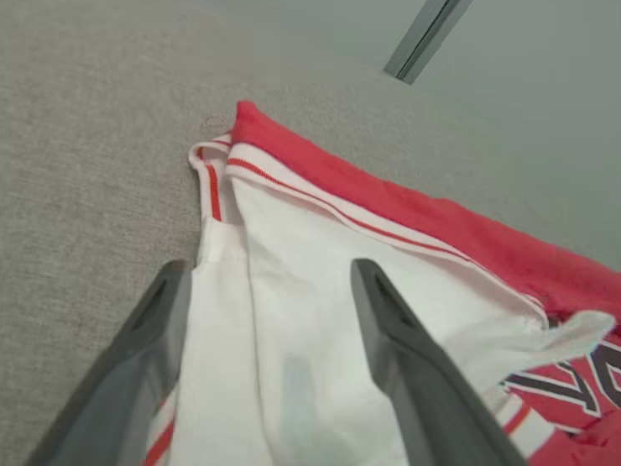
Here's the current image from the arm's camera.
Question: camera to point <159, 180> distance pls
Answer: roughly 173 mm

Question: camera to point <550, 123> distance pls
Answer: roughly 834 mm

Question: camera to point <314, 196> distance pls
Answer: roughly 186 mm

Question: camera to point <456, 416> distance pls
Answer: roughly 66 mm

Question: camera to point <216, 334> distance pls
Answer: roughly 134 mm

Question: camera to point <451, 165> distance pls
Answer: roughly 316 mm

